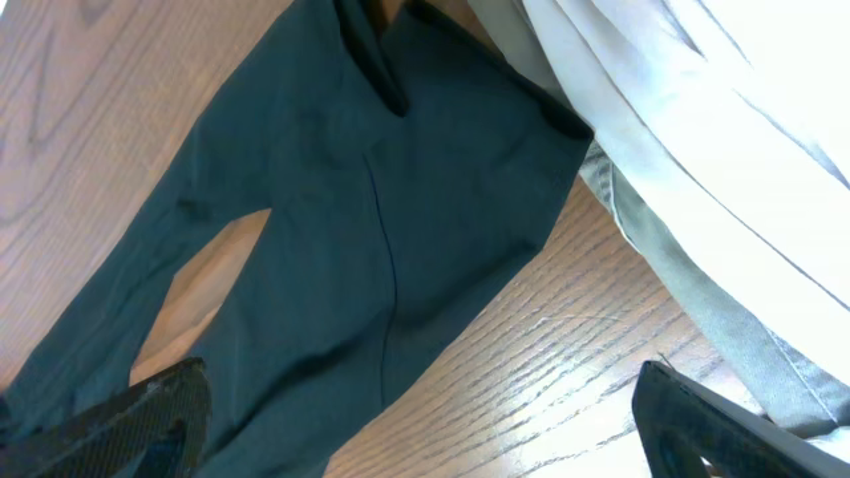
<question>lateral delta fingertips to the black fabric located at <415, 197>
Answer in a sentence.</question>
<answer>With respect to the gripper tips, the lateral displacement of the black fabric located at <415, 197> is 0.4 cm left.</answer>
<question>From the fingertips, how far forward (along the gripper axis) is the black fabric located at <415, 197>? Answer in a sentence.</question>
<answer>Counting only the direction the gripper points, the black fabric located at <415, 197> is ahead of the jaw tips by 13.9 cm.</answer>
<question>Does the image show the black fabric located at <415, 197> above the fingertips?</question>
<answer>Yes.</answer>
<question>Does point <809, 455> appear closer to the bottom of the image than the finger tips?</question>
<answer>Yes.</answer>
